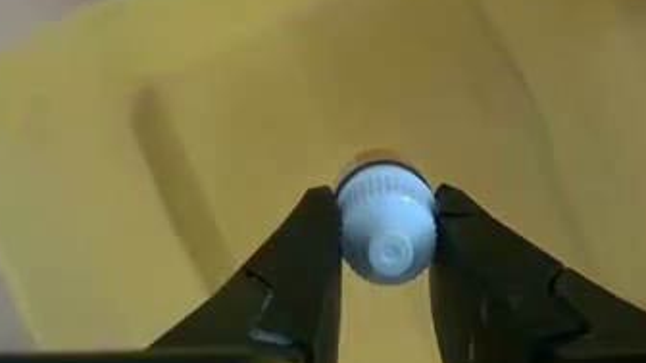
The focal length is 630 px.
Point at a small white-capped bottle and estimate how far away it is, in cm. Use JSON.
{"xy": [385, 231], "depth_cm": 9.5}
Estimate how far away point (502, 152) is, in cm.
18.3
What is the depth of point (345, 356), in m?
0.191
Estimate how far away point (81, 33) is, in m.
0.195
